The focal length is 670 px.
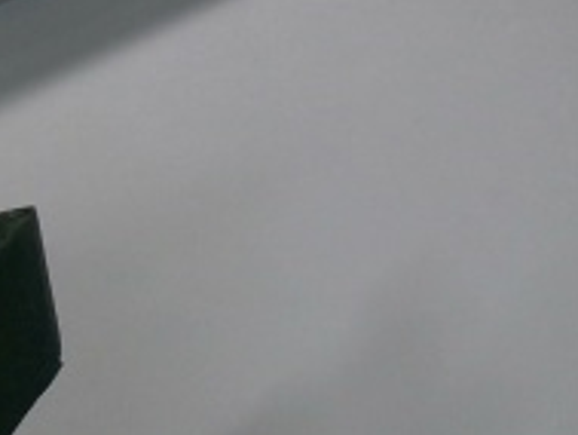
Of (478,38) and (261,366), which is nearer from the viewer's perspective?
(261,366)

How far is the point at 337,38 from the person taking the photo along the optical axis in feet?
0.80

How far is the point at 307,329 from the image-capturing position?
167 mm

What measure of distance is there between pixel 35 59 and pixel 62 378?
0.382 ft

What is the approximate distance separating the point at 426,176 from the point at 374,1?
0.09m

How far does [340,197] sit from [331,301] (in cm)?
3.6

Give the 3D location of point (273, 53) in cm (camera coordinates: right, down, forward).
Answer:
(-0.5, -5.7, 23.6)

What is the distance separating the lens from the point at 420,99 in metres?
0.23

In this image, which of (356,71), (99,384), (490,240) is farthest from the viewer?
(356,71)

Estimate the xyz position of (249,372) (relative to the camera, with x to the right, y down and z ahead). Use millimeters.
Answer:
(-9, 37, 159)

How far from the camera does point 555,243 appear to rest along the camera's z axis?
191 millimetres

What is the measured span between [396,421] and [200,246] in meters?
0.07

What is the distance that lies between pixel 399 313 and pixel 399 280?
11 millimetres

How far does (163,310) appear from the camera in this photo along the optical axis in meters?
0.17

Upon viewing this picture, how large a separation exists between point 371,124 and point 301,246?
0.06m

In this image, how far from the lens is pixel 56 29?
0.23m

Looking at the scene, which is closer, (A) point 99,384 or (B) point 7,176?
(A) point 99,384

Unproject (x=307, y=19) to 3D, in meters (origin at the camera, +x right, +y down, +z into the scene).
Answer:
(0.007, -0.072, 0.249)

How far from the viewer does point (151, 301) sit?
0.17m

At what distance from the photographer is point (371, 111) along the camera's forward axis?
0.725ft

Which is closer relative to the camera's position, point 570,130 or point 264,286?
point 264,286

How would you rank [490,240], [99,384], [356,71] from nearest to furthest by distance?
[99,384], [490,240], [356,71]

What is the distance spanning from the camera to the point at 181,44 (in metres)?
0.23
